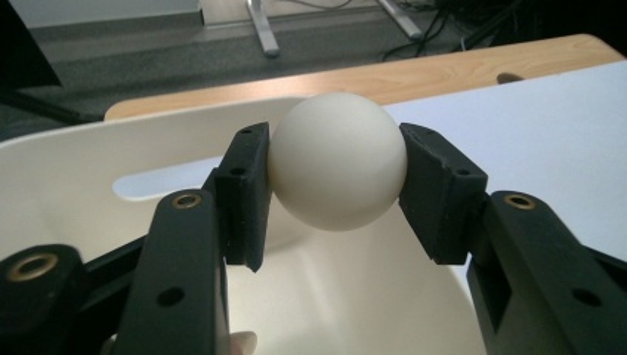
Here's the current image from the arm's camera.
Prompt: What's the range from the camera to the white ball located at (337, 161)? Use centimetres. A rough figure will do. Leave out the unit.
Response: 10

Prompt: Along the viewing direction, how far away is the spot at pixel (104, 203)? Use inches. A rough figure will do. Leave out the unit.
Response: 7

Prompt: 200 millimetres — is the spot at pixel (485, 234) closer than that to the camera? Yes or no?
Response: yes

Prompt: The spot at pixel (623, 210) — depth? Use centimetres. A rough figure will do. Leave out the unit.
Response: 33

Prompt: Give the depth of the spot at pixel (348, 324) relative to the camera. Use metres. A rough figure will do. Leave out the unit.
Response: 0.24

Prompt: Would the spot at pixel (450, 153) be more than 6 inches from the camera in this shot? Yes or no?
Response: no

